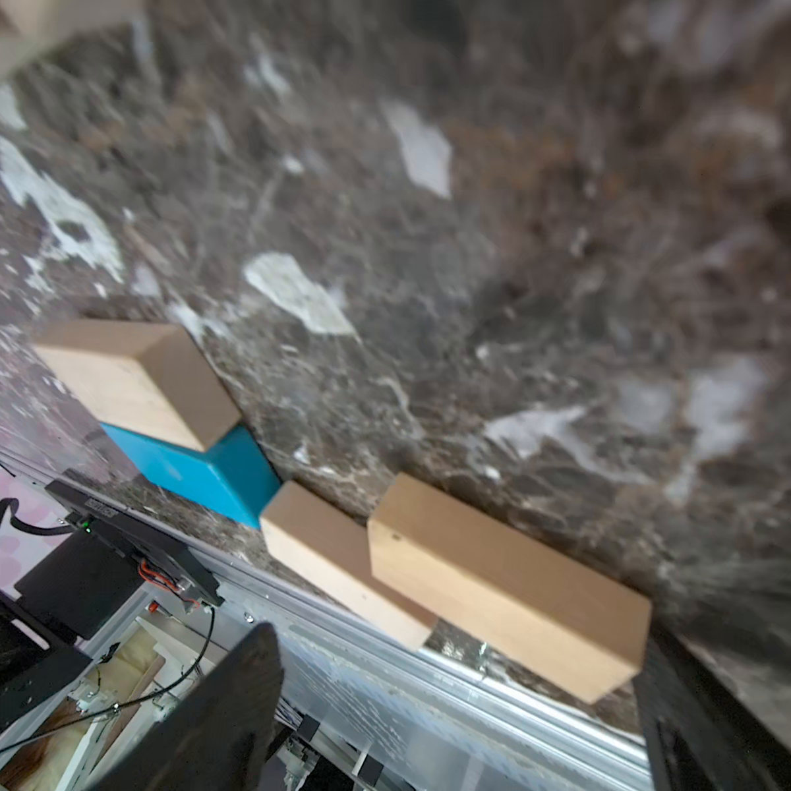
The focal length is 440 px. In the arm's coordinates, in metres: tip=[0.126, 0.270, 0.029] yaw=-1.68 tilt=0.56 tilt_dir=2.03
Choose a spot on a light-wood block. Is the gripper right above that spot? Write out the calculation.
Light-wood block: pixel (518, 594)
Spot straight below the gripper: (473, 616)
Offset right in the picture ≈ 0.008 m
Offset up in the picture ≈ 0.015 m
Picture right, in the arm's axes = (cos(yaw), sin(yaw)) = (cos(-1.68), sin(-1.68)) = (-0.109, -0.994)
Picture up, in the arm's axes = (-sin(yaw), cos(yaw)) = (0.994, -0.109)
Move = offset right · picture right + offset up · picture up = 0.008 · (-0.109, -0.994) + 0.015 · (0.994, -0.109) = (0.014, -0.010) m
Target = tip + move = (0.126, 0.270) + (0.014, -0.010) = (0.140, 0.260) m
Length of the move = √(0.014² + (-0.010)²) = 0.017 m
Lined up (within 0.02 m)? 0.017 < 0.02, so yes
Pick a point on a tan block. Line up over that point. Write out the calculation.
Tan block: pixel (136, 369)
Spot straight below the gripper: (473, 616)
Offset right in the picture ≈ -0.086 m
Offset up in the picture ≈ 0.037 m
Picture right, in the arm's axes = (cos(yaw), sin(yaw)) = (cos(-1.68), sin(-1.68)) = (-0.109, -0.994)
Picture up, in the arm's axes = (-sin(yaw), cos(yaw)) = (0.994, -0.109)
Move = offset right · picture right + offset up · picture up = -0.086 · (-0.109, -0.994) + 0.037 · (0.994, -0.109) = (0.046, 0.081) m
Target = tip + move = (0.126, 0.270) + (0.046, 0.081) = (0.172, 0.351) m
Length of the move = √(0.046² + 0.081²) = 0.093 m
Lined up before the move (within 0.02 m)? 0.093 ≥ 0.02, so no
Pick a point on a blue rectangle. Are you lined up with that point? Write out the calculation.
Blue rectangle: pixel (228, 479)
Spot straight below the gripper: (473, 616)
Offset right in the picture ≈ -0.077 m
Offset up in the picture ≈ 0.001 m
Picture right, in the arm's axes = (cos(yaw), sin(yaw)) = (cos(-1.68), sin(-1.68)) = (-0.109, -0.994)
Picture up, in the arm's axes = (-sin(yaw), cos(yaw)) = (0.994, -0.109)
Move = offset right · picture right + offset up · picture up = -0.077 · (-0.109, -0.994) + 0.001 · (0.994, -0.109) = (0.009, 0.076) m
Target = tip + move = (0.126, 0.270) + (0.009, 0.076) = (0.135, 0.346) m
Length of the move = √(0.009² + 0.076²) = 0.077 m
Lined up (within 0.02 m)? 0.077 ≥ 0.02, so no
